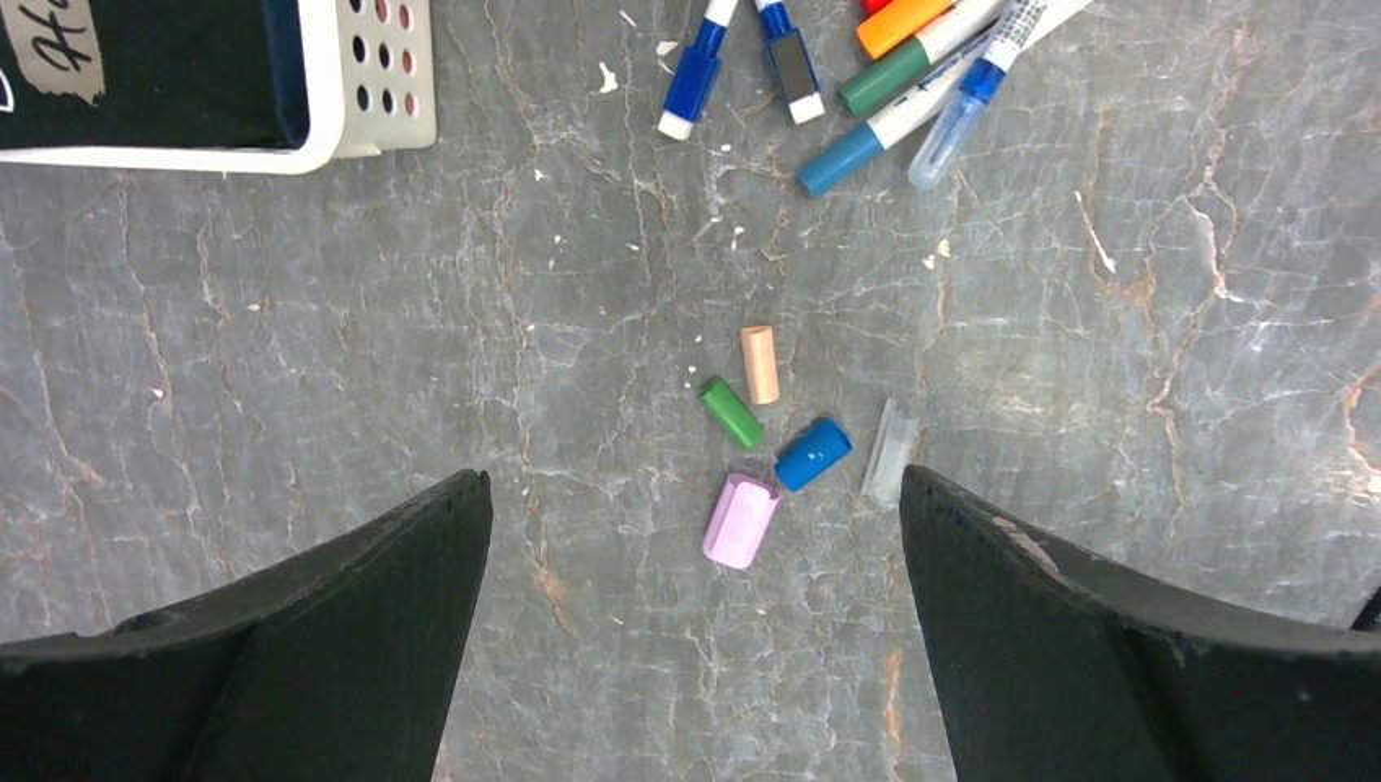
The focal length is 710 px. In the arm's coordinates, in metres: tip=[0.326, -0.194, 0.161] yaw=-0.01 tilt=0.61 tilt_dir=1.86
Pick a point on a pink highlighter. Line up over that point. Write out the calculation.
Pink highlighter: at (745, 505)
Going straight down, the gripper lands at: (766, 337)
Offset right in the picture ≈ -0.007 m
Offset up in the picture ≈ -0.071 m
Picture right, in the arm's axes = (cos(yaw), sin(yaw)) = (cos(-0.01), sin(-0.01)) = (1.000, -0.010)
Picture up, in the arm's axes = (-sin(yaw), cos(yaw)) = (0.010, 1.000)
Move = offset right · picture right + offset up · picture up = -0.007 · (1.000, -0.010) + (-0.071) · (0.010, 1.000) = (-0.008, -0.071) m
Goal = tip + move = (0.326, -0.194) + (-0.008, -0.071) = (0.318, -0.265) m
Length of the move = √((-0.008)² + (-0.071)²) = 0.071 m
Lined up before the move (within 0.02 m)? 0.071 ≥ 0.02, so no
